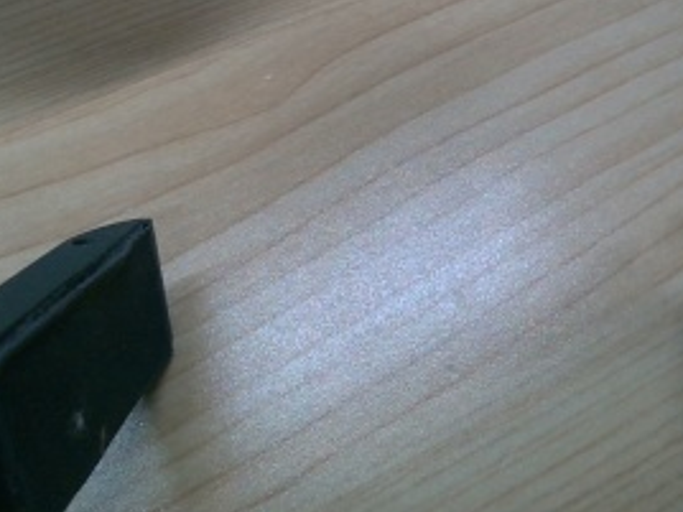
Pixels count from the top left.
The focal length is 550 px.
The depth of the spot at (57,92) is 0.121m.
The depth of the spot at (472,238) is 0.100m.
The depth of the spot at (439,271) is 0.099m.
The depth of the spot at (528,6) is 0.120m.
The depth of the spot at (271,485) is 0.088m.
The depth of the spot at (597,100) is 0.109m.
